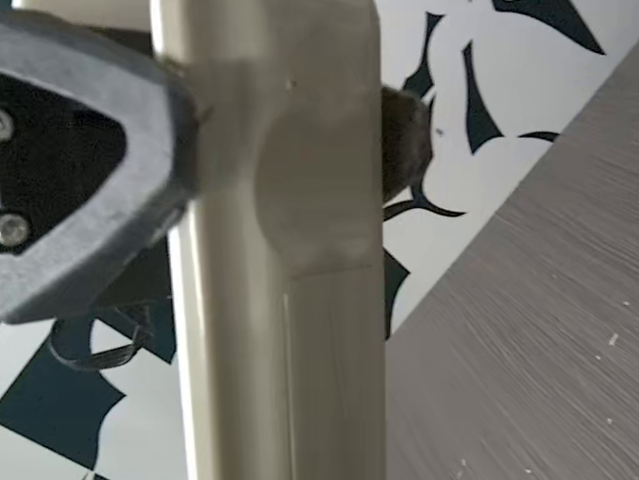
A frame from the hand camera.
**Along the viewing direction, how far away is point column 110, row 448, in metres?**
around 0.774 metres

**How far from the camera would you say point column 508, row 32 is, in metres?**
around 0.739 metres

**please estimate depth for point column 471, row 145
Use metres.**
around 0.769 metres

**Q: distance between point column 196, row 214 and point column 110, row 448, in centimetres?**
around 74.1 centimetres

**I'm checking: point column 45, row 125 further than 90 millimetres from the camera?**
yes

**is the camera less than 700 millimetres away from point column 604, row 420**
yes

